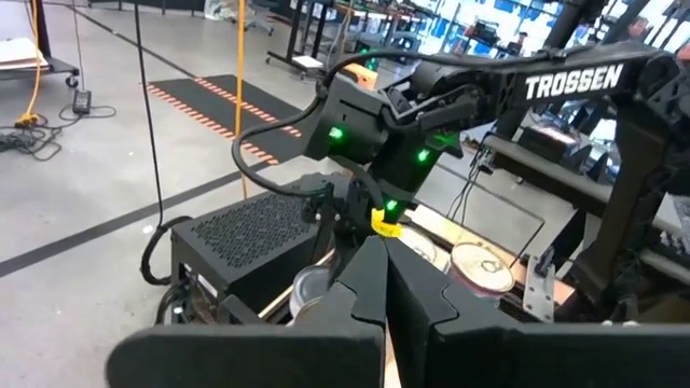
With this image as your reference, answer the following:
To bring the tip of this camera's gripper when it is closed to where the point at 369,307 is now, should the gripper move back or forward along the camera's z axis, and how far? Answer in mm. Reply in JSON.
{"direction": "back", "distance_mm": 45}

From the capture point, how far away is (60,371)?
1.050 meters

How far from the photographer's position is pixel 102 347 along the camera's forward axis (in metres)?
1.134

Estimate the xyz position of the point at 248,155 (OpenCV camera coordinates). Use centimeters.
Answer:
(-66.5, -27.9, 235.0)

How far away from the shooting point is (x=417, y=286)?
0.241 ft

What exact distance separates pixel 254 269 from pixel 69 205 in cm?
126.7

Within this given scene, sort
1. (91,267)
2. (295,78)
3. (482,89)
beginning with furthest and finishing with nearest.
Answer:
(295,78) → (91,267) → (482,89)

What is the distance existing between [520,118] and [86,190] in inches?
74.46

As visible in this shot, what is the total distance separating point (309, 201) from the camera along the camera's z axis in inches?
13.57

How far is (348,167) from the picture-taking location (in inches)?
13.36

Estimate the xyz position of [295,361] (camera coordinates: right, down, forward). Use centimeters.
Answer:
(-0.5, 1.6, 3.4)

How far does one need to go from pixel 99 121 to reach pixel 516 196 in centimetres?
317.7

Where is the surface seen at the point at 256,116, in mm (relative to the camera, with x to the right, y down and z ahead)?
(-746, -656, 2852)

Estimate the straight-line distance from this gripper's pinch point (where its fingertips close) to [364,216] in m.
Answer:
0.247

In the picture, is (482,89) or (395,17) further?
(395,17)

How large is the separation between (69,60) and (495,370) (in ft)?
11.975

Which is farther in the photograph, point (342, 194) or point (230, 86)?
point (230, 86)

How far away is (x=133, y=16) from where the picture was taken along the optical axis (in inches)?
162.53

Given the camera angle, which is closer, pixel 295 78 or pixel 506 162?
pixel 506 162

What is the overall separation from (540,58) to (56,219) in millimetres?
1870

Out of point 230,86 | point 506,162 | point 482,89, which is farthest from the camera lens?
point 230,86

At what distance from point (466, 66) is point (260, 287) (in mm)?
778

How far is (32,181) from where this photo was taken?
1628 millimetres

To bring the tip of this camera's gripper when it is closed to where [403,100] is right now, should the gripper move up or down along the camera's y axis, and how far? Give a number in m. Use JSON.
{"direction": "up", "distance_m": 0.109}

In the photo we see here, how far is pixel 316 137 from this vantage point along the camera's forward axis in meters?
0.312

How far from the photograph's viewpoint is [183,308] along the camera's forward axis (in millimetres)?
983

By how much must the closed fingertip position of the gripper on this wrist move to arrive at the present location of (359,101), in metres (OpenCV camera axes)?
(0.001, -0.104, 0.202)
